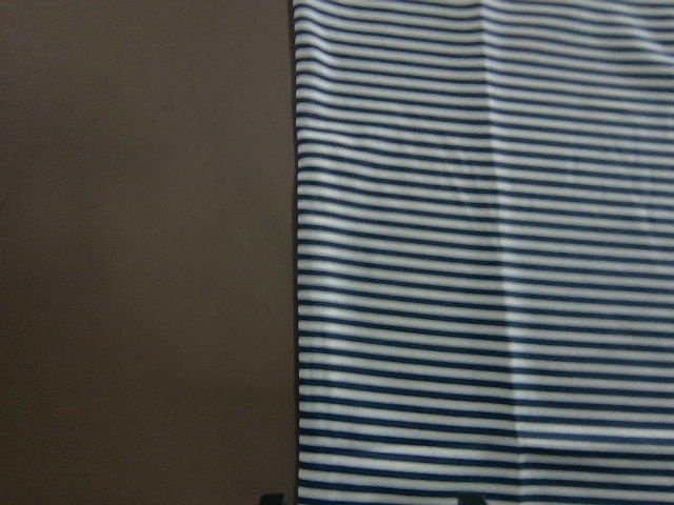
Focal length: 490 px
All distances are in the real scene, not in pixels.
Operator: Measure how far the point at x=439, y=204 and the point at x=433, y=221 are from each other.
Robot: 0.8 cm
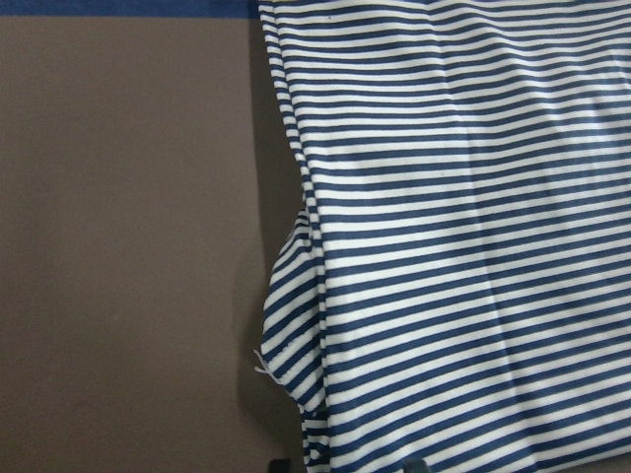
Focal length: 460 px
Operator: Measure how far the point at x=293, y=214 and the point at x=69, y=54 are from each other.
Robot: 11.9 cm
